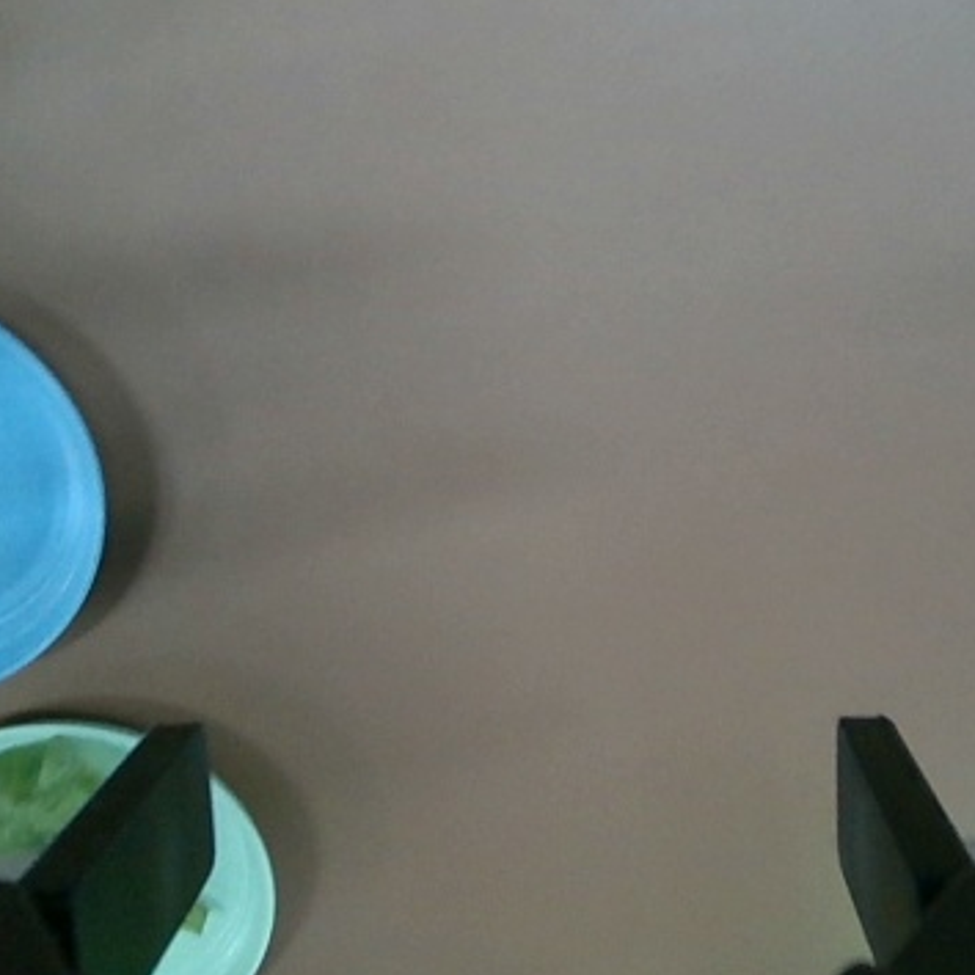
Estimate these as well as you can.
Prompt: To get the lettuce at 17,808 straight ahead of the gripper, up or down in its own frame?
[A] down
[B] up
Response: A

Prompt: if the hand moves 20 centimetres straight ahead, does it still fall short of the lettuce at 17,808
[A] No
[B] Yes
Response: B

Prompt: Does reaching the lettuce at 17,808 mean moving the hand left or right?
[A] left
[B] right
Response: A

